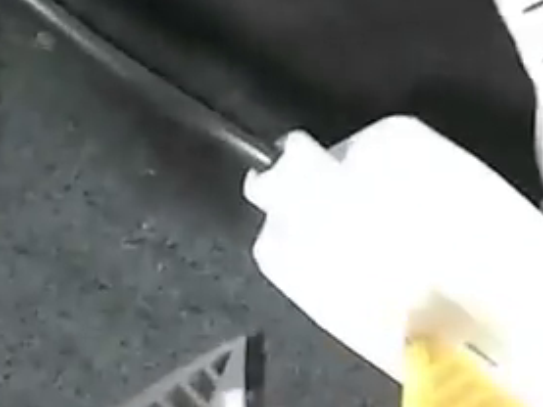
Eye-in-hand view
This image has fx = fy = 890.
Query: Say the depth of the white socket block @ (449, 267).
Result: About 12.9 centimeters.
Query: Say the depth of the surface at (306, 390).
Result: About 16.5 centimeters.
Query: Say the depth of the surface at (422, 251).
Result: About 12.8 centimeters.
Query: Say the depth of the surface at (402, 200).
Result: About 12.5 centimeters.
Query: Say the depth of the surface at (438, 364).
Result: About 12.6 centimeters.
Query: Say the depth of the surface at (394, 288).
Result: About 13.2 centimeters.
